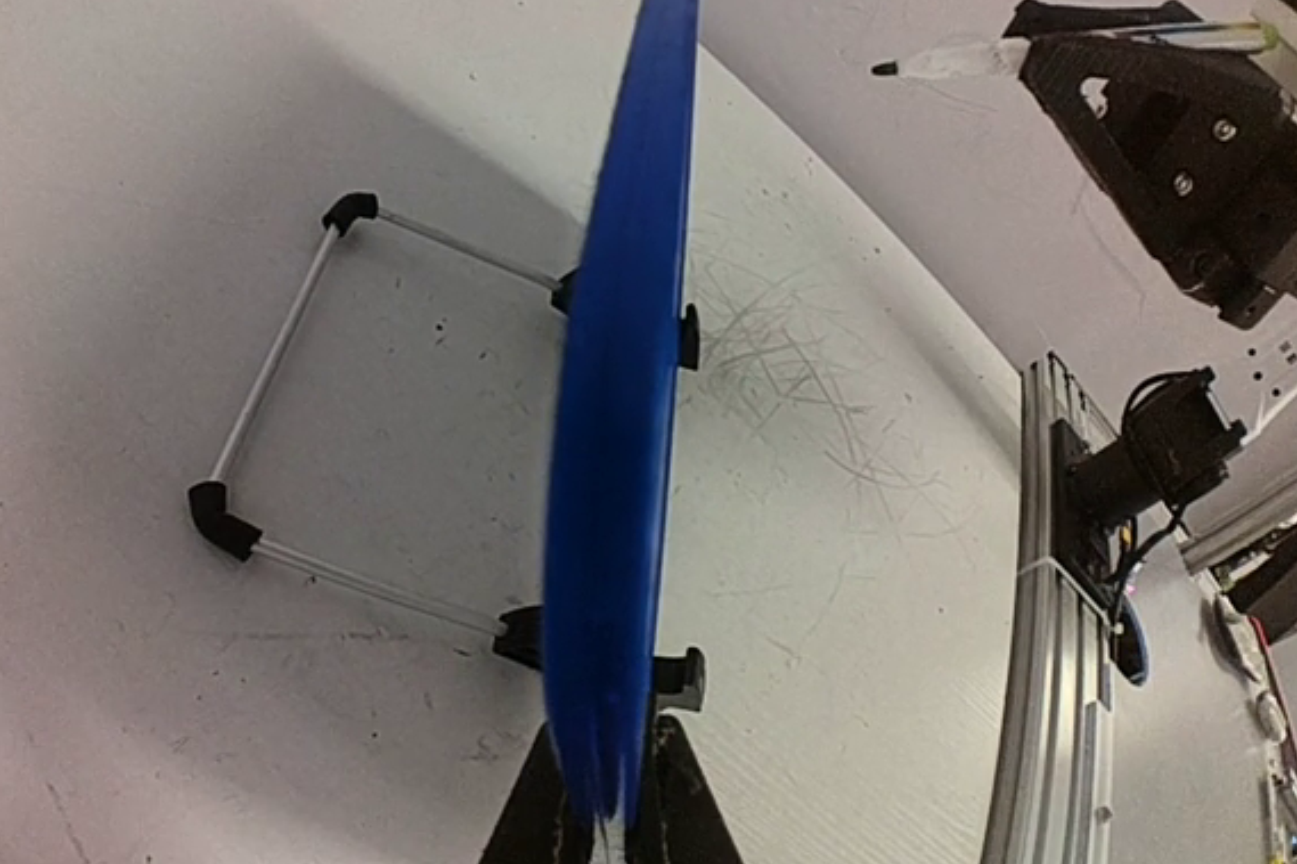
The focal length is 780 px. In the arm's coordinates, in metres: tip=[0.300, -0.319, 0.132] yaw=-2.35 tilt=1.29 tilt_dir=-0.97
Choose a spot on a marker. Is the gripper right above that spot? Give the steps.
Marker: pixel (1245, 37)
Going straight down, the gripper lands at: (353, 835)
Offset right in the image ≈ 0.125 m
Offset up in the image ≈ 0.151 m
Image right, in the arm's axes = (cos(yaw), sin(yaw)) = (cos(-2.35), sin(-2.35)) = (-0.703, -0.711)
Image up, in the arm's axes = (-sin(yaw), cos(yaw)) = (0.711, -0.703)
Move = offset right × image right + offset up × image up = 0.125 × (-0.703, -0.711) + 0.151 × (0.711, -0.703) = (0.019, -0.195) m
Target = tip + move = (0.300, -0.319) + (0.019, -0.195) = (0.319, -0.514) m
Distance to move = √(0.019² + (-0.195)²) = 0.196 m
Lined up (within 0.02 m)? 0.196 ≥ 0.02, so no
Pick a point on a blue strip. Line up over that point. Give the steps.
Blue strip: pixel (618, 379)
Going straight down, the gripper lands at: (353, 835)
Offset right in the image ≈ -0.035 m, ignoring height (the point only appears right of the landing spot because of the viewpoint)
Offset up in the image ≈ 0.006 m
Image right, in the arm's axes = (cos(yaw), sin(yaw)) = (cos(-2.35), sin(-2.35)) = (-0.703, -0.711)
Image up, in the arm's axes = (-sin(yaw), cos(yaw)) = (0.711, -0.703)
Move = offset right × image right + offset up × image up = -0.035 × (-0.703, -0.711) + 0.006 × (0.711, -0.703) = (0.029, 0.021) m
Target = tip + move = (0.300, -0.319) + (0.029, 0.021) = (0.329, -0.298) m
Distance to move = √(0.029² + 0.021²) = 0.036 m
Lined up already (within 0.02 m)? 0.036 ≥ 0.02, so no
